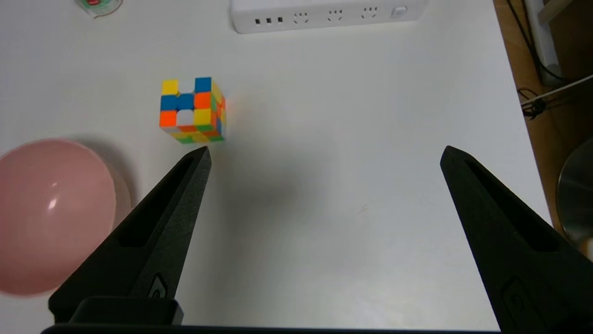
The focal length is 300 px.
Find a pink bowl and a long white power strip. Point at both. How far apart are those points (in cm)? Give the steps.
Pink bowl: pixel (51, 215), depth ≈ 34.1 cm
Long white power strip: pixel (326, 14), depth ≈ 36.8 cm
Gap in the image plane ≈ 40.1 cm
Depth gap = 36.8 - 34.1 = 2.7 cm
Distance = sqrt(gap in the image plane^2 + depth gap^2) = sqrt(40.1^2 + 2.7^2) = 40.2 cm
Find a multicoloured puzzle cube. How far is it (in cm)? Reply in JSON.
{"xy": [192, 111], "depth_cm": 31.4}
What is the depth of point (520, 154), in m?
0.35
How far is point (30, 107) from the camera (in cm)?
39.0
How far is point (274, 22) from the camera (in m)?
0.38
